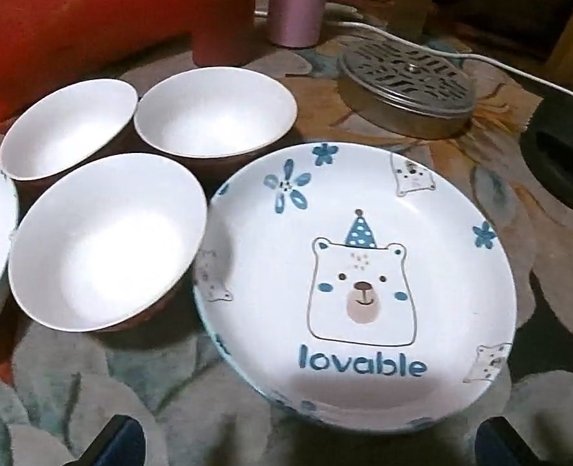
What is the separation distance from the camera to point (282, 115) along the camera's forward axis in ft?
0.879

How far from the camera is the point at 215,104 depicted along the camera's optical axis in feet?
0.966

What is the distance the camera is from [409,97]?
0.313 metres

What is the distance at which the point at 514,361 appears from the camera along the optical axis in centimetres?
21.6

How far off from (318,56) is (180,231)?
29.9 centimetres

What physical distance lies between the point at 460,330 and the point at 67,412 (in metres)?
0.230

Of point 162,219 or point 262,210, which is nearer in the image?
point 162,219

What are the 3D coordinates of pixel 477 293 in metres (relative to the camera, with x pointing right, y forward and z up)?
(0.116, 0.220, -0.033)

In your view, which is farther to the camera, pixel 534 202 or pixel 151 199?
pixel 534 202

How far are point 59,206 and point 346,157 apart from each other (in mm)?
184

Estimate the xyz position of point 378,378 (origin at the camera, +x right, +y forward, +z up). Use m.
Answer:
(0.049, 0.196, -0.076)

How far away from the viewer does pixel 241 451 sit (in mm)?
175

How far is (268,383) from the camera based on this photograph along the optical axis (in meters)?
0.177

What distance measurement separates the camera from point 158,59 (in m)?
0.390

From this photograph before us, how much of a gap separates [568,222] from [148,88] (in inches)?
16.40

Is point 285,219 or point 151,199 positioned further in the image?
point 285,219

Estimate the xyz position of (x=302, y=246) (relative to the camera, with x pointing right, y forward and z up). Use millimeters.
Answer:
(10, 242, -8)

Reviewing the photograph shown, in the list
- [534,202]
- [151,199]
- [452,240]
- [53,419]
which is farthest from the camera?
[534,202]

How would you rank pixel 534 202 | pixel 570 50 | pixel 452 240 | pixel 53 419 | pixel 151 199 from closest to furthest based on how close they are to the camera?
pixel 53 419
pixel 151 199
pixel 452 240
pixel 534 202
pixel 570 50

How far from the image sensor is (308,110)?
34.5 centimetres

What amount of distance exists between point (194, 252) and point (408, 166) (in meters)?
0.157

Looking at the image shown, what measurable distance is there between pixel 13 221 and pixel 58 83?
0.210 metres

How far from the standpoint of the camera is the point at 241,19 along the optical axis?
0.347 metres
